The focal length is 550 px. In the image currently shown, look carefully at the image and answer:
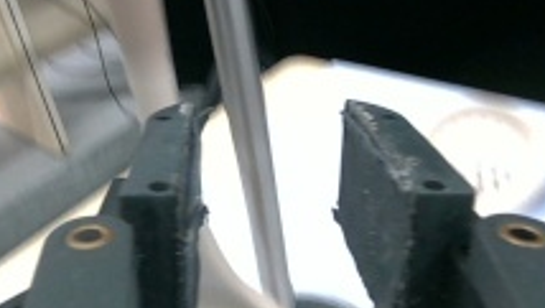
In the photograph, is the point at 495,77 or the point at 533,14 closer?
the point at 533,14

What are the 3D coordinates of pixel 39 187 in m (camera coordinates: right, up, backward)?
(-0.686, -0.097, -1.579)

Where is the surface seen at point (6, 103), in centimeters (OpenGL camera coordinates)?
(-89.1, 16.9, -176.4)

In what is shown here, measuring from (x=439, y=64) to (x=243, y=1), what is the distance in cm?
120.0

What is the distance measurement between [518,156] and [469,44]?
858 mm

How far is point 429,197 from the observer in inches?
2.96

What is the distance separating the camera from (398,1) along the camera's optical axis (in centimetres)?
131.2

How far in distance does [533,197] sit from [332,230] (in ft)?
0.548

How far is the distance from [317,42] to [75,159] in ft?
2.687

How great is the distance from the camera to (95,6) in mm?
1615

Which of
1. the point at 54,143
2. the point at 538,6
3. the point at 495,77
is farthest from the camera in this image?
the point at 54,143

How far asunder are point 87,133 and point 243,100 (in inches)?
65.53

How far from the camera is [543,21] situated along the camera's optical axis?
45.11 inches

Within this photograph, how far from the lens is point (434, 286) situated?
3.18 inches

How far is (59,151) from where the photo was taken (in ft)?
5.615

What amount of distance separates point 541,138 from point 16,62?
1.421m

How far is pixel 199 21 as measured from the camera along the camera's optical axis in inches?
60.03

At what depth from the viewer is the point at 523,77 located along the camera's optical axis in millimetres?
1229

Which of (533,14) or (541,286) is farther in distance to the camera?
(533,14)

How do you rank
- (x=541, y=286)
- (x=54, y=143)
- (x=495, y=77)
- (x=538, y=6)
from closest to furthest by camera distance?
(x=541, y=286) → (x=538, y=6) → (x=495, y=77) → (x=54, y=143)

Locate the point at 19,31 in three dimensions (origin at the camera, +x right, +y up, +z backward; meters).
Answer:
(-0.707, 0.340, -1.456)

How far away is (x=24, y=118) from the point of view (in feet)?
5.698
